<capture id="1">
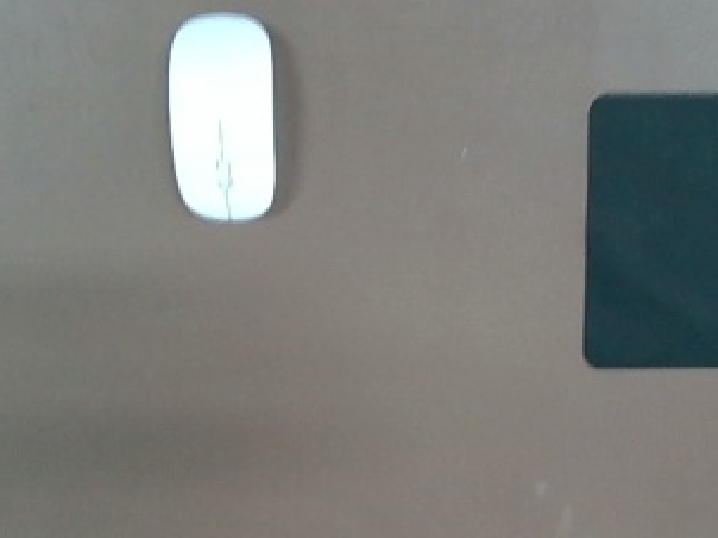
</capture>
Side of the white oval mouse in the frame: left.
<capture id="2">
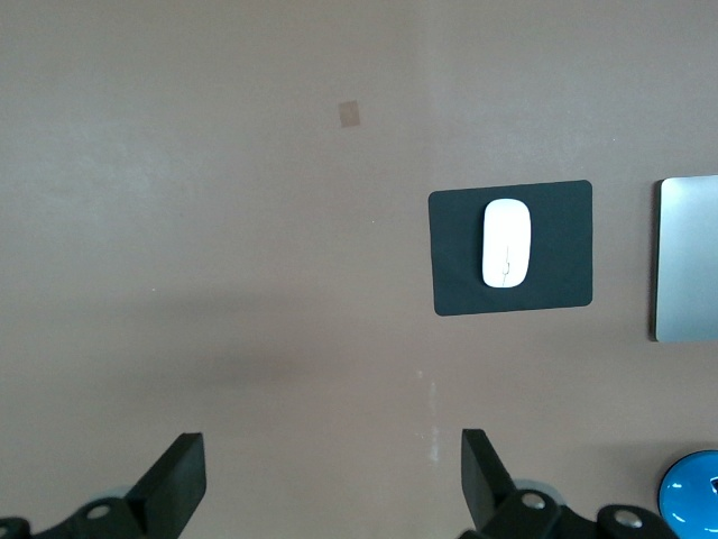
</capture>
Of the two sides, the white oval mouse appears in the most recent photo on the right.
